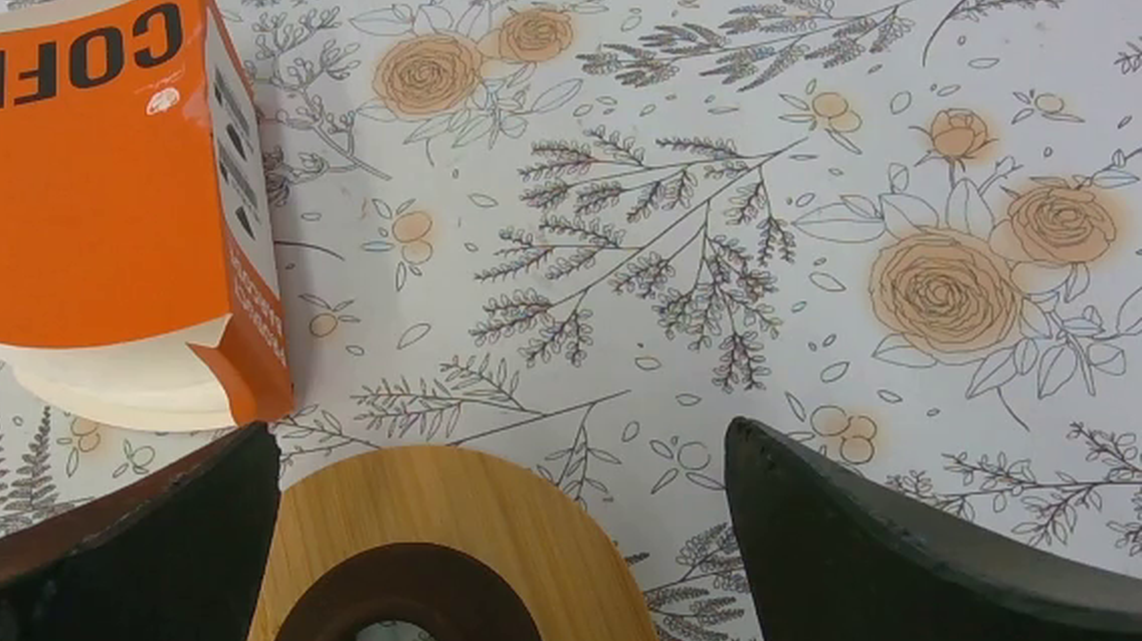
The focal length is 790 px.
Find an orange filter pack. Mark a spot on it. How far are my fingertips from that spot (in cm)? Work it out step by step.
Where the fingertips would meet: pixel (497, 445), depth: about 14.9 cm
Orange filter pack: pixel (63, 173), depth: about 21.0 cm
Forward = object depth - fingertip depth = 21.0 - 14.9 = 6.1 cm
Right of the fingertips: about -11.7 cm
Down from the fingertips: about -6.5 cm
Straight-line distance = sqrt(forward^2 + right^2 + down^2) = sqrt(6.1^2 + (-11.7)^2 + (-6.5)^2) = 14.7 cm
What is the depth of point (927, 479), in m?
0.197
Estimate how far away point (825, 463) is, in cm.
11.8
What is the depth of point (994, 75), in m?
0.247
